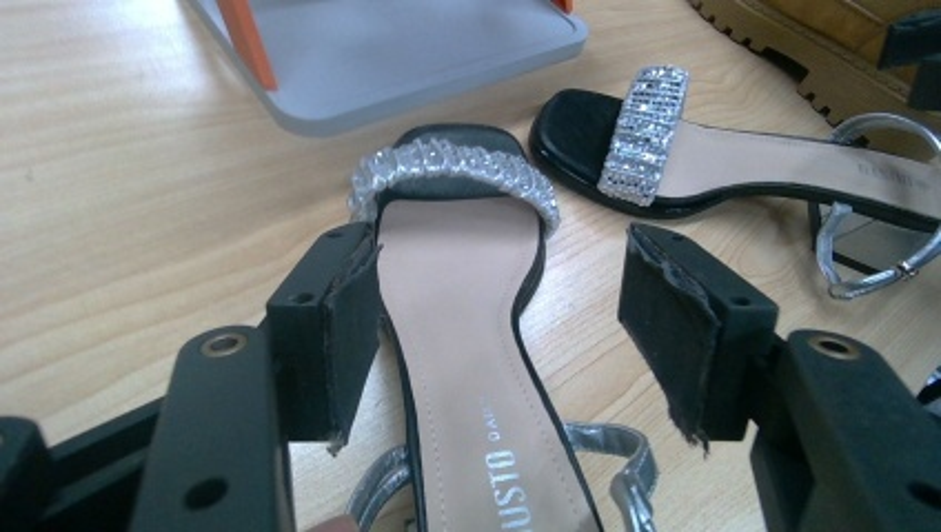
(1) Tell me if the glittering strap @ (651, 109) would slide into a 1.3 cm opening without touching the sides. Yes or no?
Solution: No.
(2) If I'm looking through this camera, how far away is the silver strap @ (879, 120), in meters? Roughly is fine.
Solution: 0.32 m.
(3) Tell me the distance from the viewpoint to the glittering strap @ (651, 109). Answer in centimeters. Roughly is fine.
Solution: 26 cm.
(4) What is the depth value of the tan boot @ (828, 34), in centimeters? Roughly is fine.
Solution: 37 cm.
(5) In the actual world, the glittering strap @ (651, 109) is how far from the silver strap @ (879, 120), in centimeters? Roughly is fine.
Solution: 18 cm.
